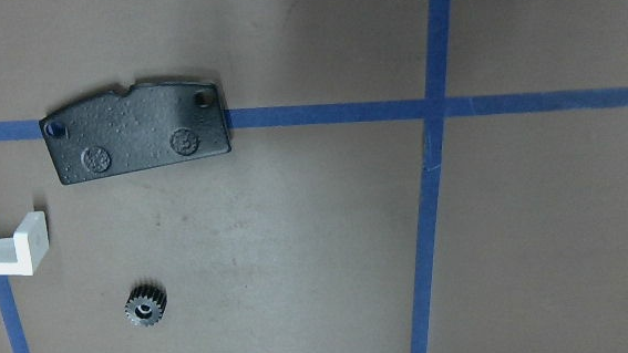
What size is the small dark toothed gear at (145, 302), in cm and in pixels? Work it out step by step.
Real size ≈ 2.3 cm
Endpoints: (145, 284), (145, 325)
Size in pixels = 325 - 284 = 41 px
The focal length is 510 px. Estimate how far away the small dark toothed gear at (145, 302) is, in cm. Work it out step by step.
Distance = focal length × real size / size in pixels = 510 × 2.3 / 41 = 28.6 cm
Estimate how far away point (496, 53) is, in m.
0.25
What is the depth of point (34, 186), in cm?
27.1
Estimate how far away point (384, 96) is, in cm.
25.6
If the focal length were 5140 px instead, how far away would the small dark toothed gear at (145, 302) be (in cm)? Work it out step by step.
Distance = focal length × real size / size in pixels = 5140 × 2.3 / 41 = 288.3 cm
